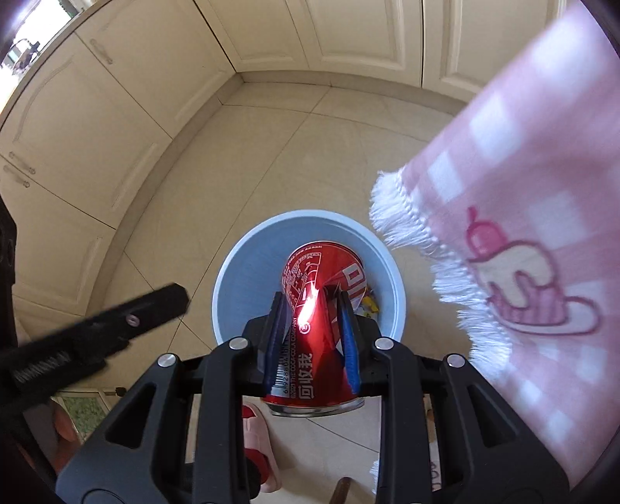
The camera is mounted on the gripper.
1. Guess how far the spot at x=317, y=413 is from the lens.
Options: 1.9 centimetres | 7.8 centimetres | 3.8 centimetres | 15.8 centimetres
7.8 centimetres
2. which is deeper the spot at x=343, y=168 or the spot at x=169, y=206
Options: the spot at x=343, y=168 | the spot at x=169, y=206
the spot at x=169, y=206
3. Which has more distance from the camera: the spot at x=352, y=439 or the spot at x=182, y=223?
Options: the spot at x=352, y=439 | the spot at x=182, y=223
the spot at x=182, y=223
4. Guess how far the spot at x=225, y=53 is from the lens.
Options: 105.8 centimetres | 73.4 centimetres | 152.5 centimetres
73.4 centimetres
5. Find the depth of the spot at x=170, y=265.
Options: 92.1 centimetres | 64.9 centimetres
64.9 centimetres
